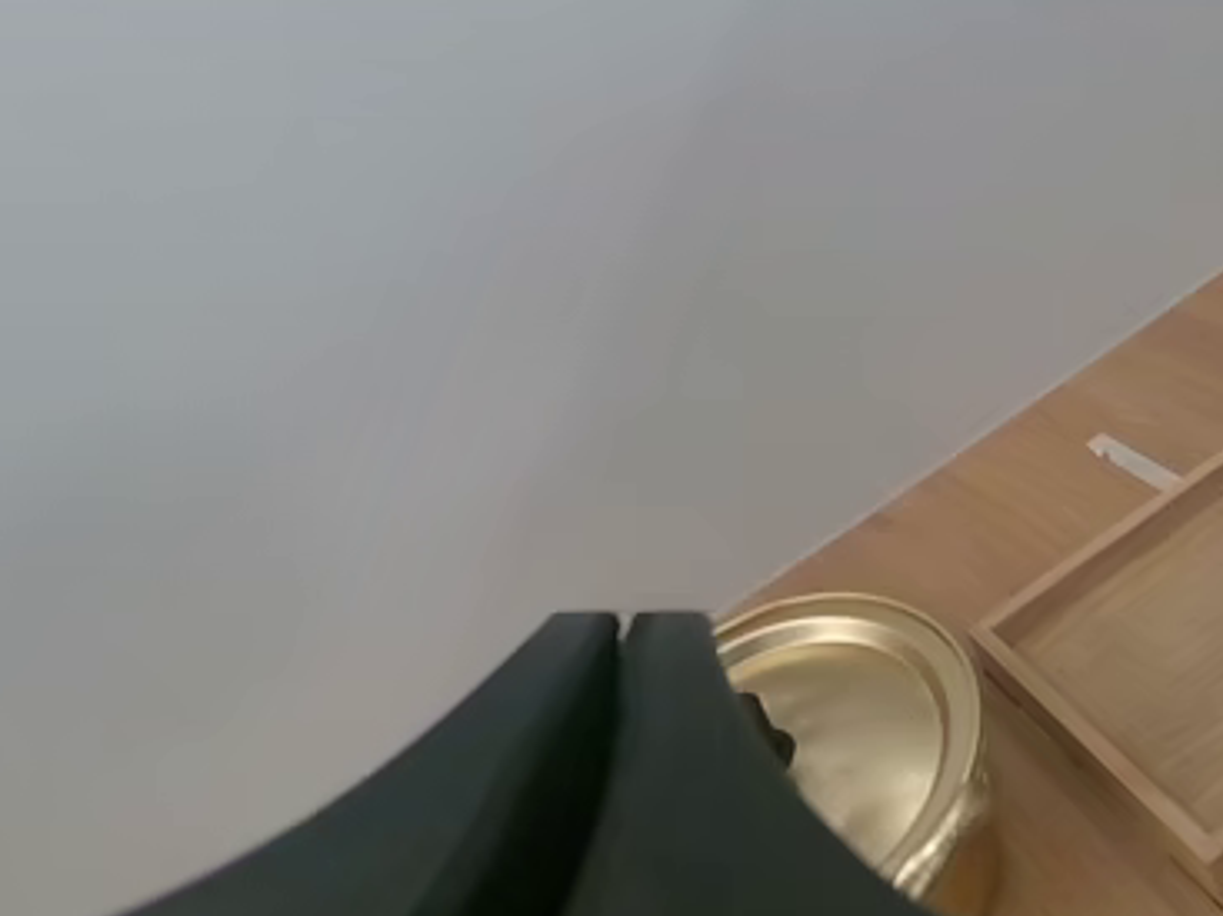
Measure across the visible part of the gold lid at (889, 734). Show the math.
Actual span ≈ 13.5 cm
Endpoints: (804, 597), (989, 893)
Apparent span = √((989 - 804)² + (893 - 597)²) = 349 px
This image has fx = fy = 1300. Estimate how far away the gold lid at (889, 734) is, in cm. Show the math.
Distance = focal length · actual span / apparent span = 1300 · 13.5 / 349 = 50.3 cm
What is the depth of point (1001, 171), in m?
0.671
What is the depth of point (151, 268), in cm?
52.6
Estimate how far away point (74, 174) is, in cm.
50.5
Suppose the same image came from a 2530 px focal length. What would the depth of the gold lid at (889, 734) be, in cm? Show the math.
Distance = focal length · actual span / apparent span = 2530 · 13.5 / 349 = 97.9 cm
